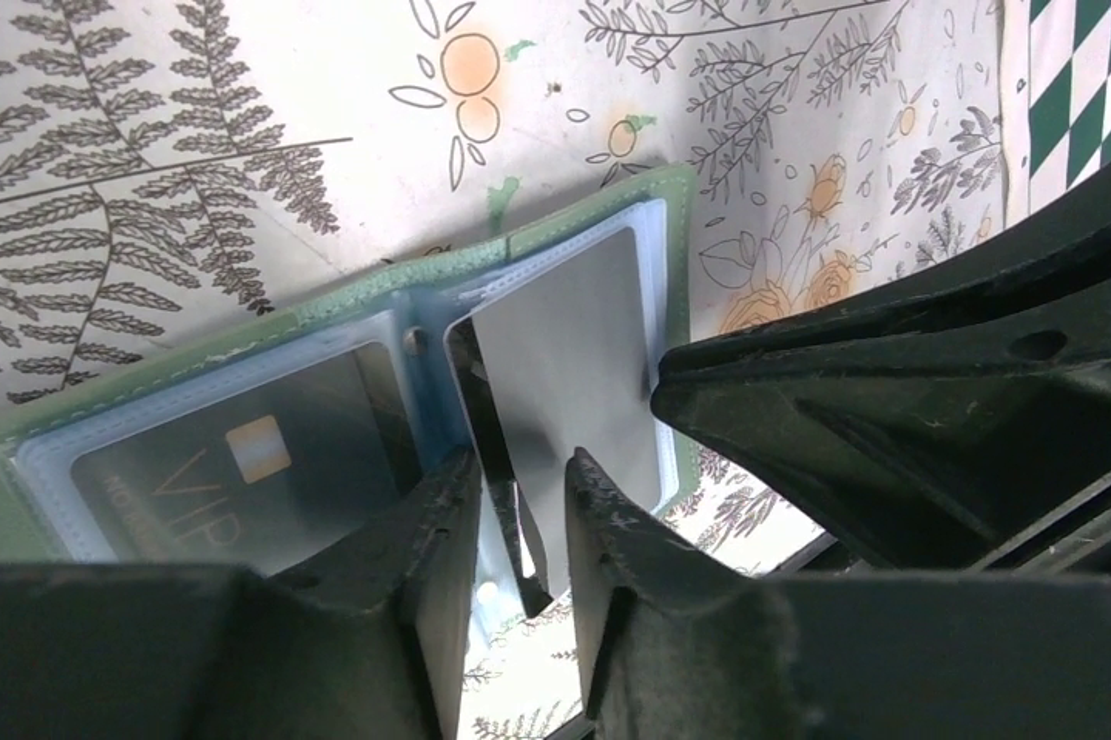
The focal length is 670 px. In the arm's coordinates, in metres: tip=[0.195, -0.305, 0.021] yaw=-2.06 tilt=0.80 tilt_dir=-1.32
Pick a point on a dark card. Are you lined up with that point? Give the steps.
Dark card: pixel (241, 484)
Where the gripper would land if it went straight down: (504, 451)
Offset right in the picture: about -0.055 m
Offset up in the picture: about 0.008 m, ignoring height (the point only appears below the landing spot because of the viewpoint)
Picture right, in the arm's axes = (cos(yaw), sin(yaw)) = (cos(-2.06), sin(-2.06)) = (-0.470, -0.883)
Picture up, in the arm's axes = (-sin(yaw), cos(yaw)) = (0.883, -0.470)
Move = offset right * picture right + offset up * picture up = -0.055 * (-0.470, -0.883) + 0.008 * (0.883, -0.470) = (0.033, 0.045) m
New position = tip + move = (0.195, -0.305) + (0.033, 0.045) = (0.228, -0.260) m
Length of the move = sqrt(0.033^2 + 0.045^2) = 0.056 m
Lined up (within 0.02 m)? 0.056 >= 0.02, so no
